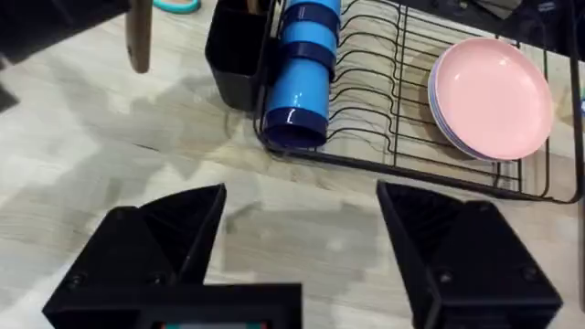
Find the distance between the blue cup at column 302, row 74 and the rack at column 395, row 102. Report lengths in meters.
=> 0.178 metres
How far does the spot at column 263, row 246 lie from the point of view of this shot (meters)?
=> 0.410 metres
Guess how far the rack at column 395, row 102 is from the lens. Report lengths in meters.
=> 0.485 metres
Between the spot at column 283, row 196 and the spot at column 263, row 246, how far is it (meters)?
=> 0.067 metres
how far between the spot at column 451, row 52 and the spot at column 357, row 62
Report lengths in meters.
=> 0.125 metres
